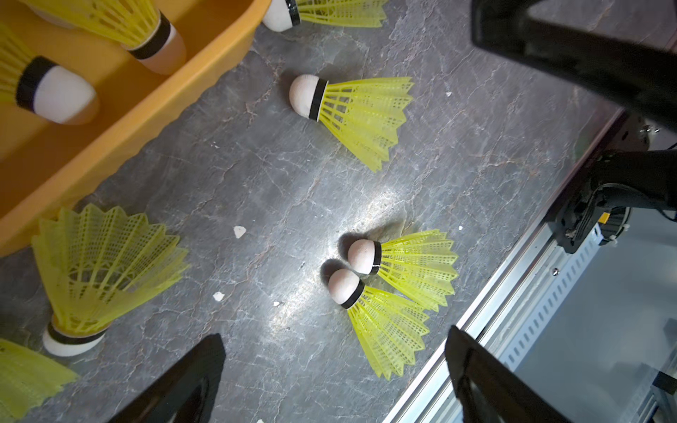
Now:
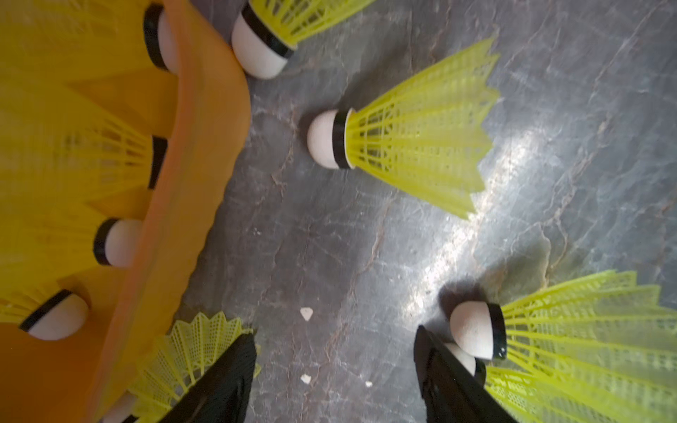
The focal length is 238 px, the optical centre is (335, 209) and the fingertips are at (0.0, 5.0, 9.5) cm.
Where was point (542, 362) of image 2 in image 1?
[394, 275]
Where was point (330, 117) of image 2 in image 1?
[315, 79]
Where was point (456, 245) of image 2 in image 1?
[361, 202]
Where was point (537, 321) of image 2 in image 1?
[396, 251]
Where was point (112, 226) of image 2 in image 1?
[53, 71]
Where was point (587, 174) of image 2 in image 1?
[427, 180]
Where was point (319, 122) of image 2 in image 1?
[305, 78]
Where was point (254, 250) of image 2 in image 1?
[205, 161]
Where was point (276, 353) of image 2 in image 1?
[195, 266]
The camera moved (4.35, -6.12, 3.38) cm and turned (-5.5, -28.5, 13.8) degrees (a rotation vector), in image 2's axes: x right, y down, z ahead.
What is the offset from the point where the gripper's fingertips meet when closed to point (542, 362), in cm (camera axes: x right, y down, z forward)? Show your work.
Same point in image 1: (394, 275)
Lens distortion: small
Without the rotation = (394, 275) rotated by (5.5, 28.5, -13.8) degrees = (566, 230)
Parallax in y = 230 - 362 = -132 px
Pixels from centre = 230 - 209 = 21 px
Depth = (focal length × move down - pixels from centre × move ahead) / parallax = (238 × (-6.12) - 21 × 3.38) / (-132) = (-1456.56 - 70.98) / (-132) = -1527.54 / (-132) = 11.6 cm
Right of the camera ≈ 10.2 cm
Down from the camera ≈ 7.0 cm
From the fingertips = (right, down, depth) - fingertips = (10.2, 7.0, 11.6) - (0.0, 5.0, 9.5) = (10.2, 2.0, 2.1) cm
Between the fingers? no
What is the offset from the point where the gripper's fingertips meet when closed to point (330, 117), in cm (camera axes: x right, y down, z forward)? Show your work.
Same point in image 1: (315, 79)
Lens distortion: small
Without the rotation = (315, 79) rotated by (5.5, 28.5, -13.8) degrees = (402, 34)
Parallax in y = 34 - 117 = -83 px
Pixels from centre = 34 - 209 = -175 px
Depth = (focal length × move down - pixels from centre × move ahead) / parallax = (238 × (-6.12) - (-175) × 3.38) / (-83) = (-1456.56 - (-591.5)) / (-83) = -865.06 / (-83) = 10.4 cm
Right of the camera ≈ -0.2 cm
Down from the camera ≈ -3.8 cm
From the fingertips = (right, down, depth) - fingertips = (-0.2, -3.8, 10.4) - (0.0, 5.0, 9.5) = (-0.2, -8.8, 0.9) cm
Between the fingers? no
